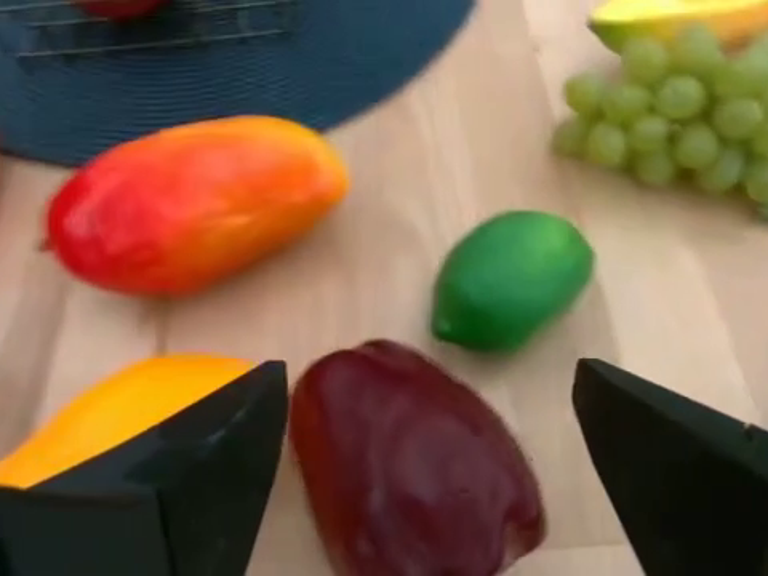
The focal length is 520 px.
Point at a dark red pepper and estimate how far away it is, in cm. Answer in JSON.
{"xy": [418, 477], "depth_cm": 13.3}
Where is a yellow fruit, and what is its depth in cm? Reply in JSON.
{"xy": [144, 394], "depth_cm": 15.7}
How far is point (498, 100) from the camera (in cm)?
27.8
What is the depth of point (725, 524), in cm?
6.5
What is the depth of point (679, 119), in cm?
22.0
